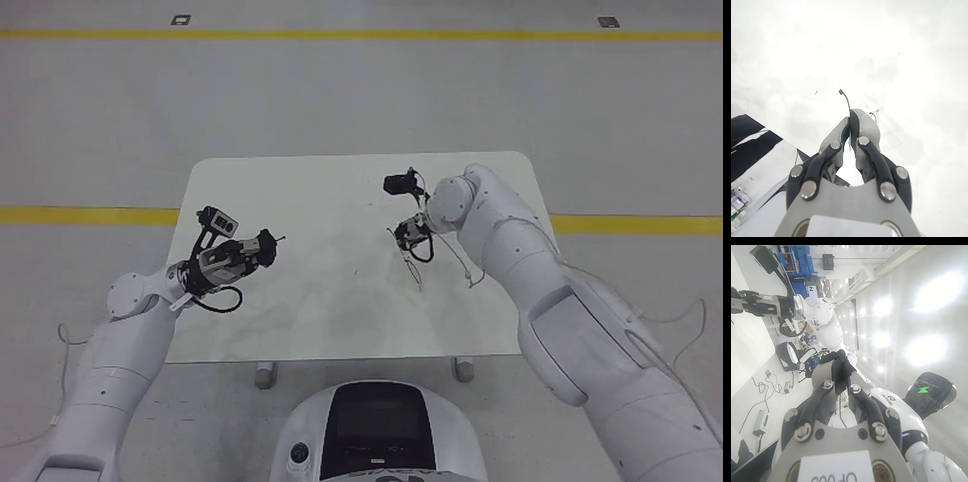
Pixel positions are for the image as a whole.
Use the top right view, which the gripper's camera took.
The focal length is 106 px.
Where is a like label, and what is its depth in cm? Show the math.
Location: (846, 231)
Edge pixels: (807, 231), (899, 231)
Apparent size = 899 - 807 = 92 px
Actual size ≈ 4.0 cm
Distance from the camera = focal length * actual size / apparent size = 106 * 4.0 / 92 = 4.6 cm
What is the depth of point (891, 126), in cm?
19.6
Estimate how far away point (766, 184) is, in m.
2.360
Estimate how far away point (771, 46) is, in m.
0.220
